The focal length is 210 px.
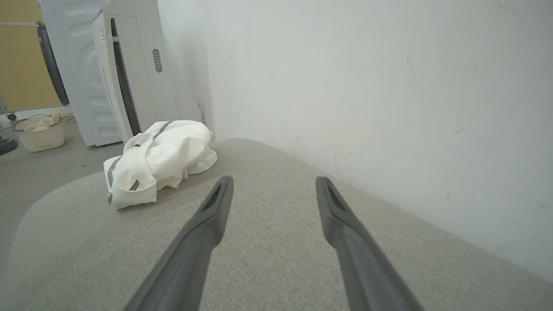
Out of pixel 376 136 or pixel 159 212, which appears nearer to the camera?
pixel 159 212

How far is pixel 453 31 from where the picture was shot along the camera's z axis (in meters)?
0.34

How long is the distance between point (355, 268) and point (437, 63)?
44.8cm

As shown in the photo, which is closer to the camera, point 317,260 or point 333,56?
point 317,260

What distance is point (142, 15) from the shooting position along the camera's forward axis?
0.74 m

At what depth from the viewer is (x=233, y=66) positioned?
0.83 metres

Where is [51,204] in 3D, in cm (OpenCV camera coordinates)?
(-37.7, 8.3, 34.3)

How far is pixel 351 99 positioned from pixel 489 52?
0.25m

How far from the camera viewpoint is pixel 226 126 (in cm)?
100.4

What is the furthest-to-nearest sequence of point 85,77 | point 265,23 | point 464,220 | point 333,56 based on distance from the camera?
point 85,77
point 265,23
point 333,56
point 464,220

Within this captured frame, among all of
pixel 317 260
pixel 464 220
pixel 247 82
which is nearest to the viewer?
pixel 317 260

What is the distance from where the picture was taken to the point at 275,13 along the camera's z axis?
23.80 inches

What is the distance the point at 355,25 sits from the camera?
454mm

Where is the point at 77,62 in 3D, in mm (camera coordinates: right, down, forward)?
(-1140, -537, 1179)

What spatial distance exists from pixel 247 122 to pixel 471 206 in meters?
0.72

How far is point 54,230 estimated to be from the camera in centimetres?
28.0

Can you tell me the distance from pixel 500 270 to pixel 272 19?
28.36 inches

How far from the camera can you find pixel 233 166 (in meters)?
0.44

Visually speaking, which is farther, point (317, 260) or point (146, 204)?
point (146, 204)

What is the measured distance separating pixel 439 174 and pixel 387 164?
10.1cm

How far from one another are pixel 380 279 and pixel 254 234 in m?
0.23

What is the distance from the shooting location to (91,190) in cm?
36.5

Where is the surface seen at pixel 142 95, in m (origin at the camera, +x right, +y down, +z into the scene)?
(-0.527, -0.238, 0.840)
